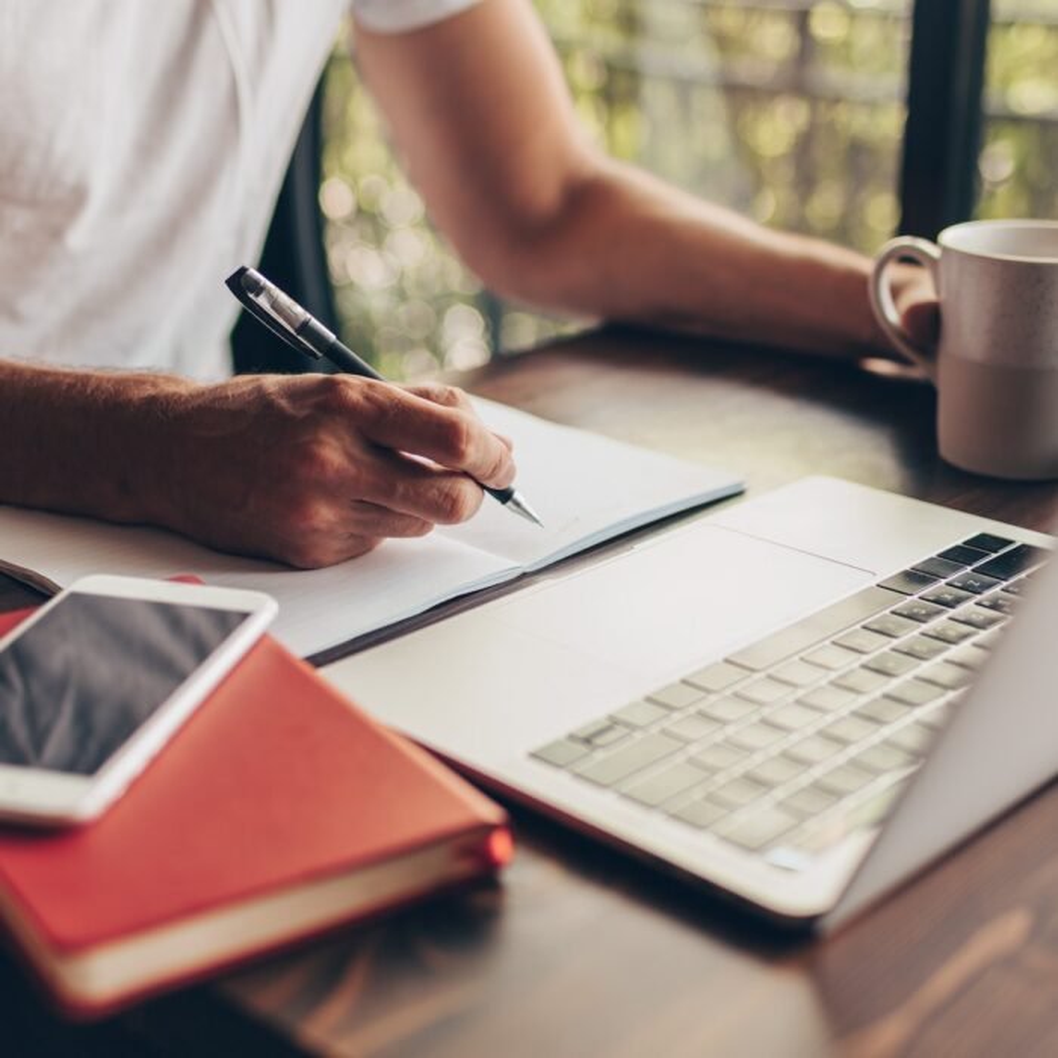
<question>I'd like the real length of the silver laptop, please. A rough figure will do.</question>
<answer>28 cm</answer>
